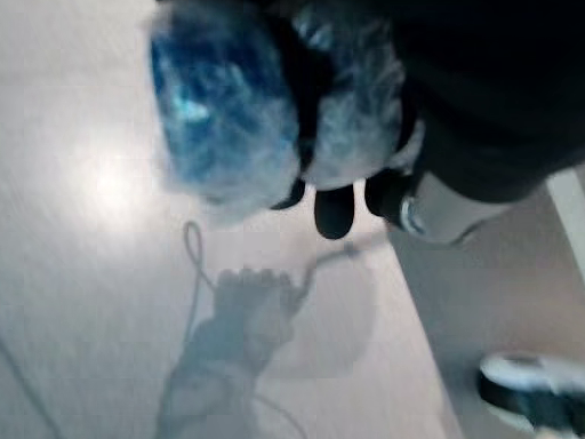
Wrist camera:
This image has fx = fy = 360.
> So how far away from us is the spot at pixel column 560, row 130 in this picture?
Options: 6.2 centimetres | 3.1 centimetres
6.2 centimetres
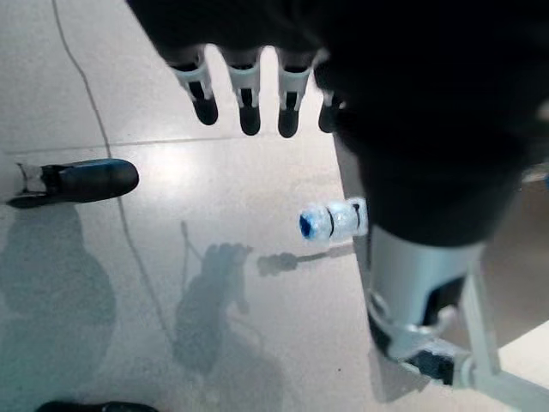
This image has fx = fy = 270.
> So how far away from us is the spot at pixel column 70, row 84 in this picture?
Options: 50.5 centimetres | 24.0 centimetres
50.5 centimetres
